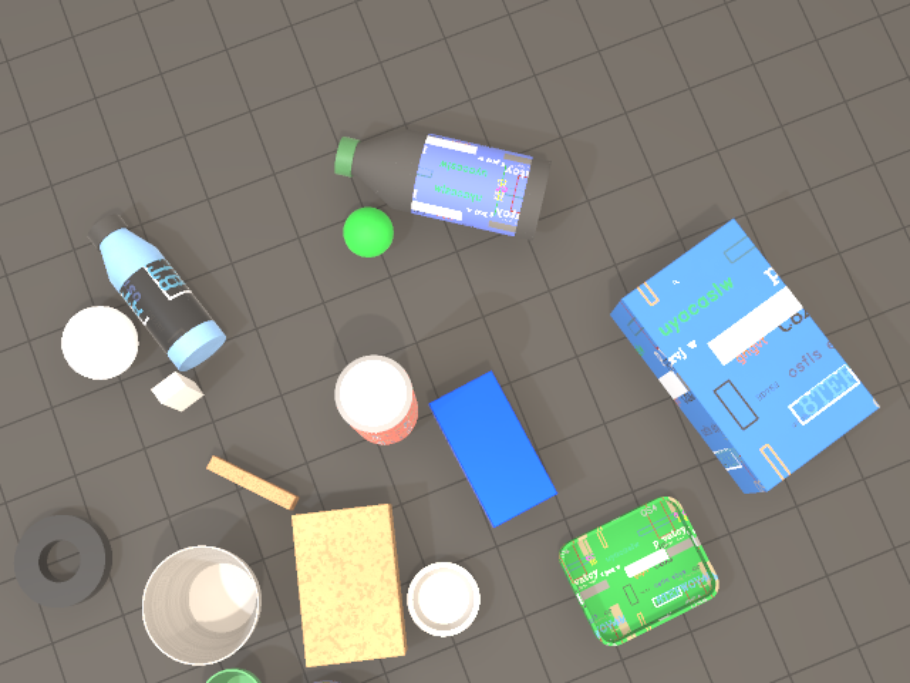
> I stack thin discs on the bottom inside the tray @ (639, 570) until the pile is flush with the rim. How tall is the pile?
17 mm
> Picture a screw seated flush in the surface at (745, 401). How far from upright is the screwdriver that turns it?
0 deg
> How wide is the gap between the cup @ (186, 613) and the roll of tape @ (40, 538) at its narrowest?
59 mm
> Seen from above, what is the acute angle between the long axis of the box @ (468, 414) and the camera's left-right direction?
62 deg
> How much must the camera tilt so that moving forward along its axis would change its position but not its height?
81 deg
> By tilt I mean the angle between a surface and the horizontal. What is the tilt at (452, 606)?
0 deg
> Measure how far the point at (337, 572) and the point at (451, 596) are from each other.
95 mm
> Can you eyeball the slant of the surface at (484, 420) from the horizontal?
0 deg
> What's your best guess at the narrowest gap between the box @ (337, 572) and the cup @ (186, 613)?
27 mm
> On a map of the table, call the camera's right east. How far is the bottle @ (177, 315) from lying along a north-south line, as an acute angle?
39 deg
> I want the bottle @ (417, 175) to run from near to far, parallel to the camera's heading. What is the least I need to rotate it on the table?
77 deg
